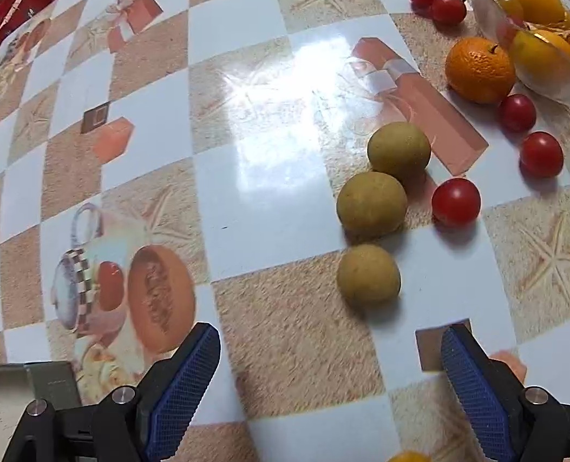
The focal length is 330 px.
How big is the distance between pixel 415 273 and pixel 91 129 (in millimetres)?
215

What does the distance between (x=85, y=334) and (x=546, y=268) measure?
0.242 meters

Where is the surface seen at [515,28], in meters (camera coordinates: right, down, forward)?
(0.103, -0.097, 0.106)

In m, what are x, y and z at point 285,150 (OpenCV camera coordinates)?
(0.000, -0.039, 0.158)

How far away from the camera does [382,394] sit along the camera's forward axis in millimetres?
125

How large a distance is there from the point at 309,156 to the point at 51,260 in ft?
0.564

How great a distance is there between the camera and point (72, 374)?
0.504ft

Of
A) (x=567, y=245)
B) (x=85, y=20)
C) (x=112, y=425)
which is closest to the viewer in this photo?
(x=112, y=425)

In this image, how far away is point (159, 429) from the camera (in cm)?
6.6

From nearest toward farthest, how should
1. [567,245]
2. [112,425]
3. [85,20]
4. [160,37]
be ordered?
[112,425]
[567,245]
[160,37]
[85,20]

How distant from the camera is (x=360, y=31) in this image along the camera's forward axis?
16.7 cm

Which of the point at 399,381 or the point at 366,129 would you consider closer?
the point at 399,381

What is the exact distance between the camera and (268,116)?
6.46 inches

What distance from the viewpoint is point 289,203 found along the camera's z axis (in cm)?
15.1

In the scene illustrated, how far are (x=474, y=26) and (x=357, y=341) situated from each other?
199 mm

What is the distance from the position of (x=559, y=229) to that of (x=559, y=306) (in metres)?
0.038

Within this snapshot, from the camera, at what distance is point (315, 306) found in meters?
0.139

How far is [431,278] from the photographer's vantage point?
5.19 inches

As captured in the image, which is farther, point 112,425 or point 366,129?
point 366,129

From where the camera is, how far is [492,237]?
130mm

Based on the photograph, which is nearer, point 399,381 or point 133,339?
point 399,381

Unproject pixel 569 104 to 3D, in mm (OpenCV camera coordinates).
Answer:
(147, -70, 120)
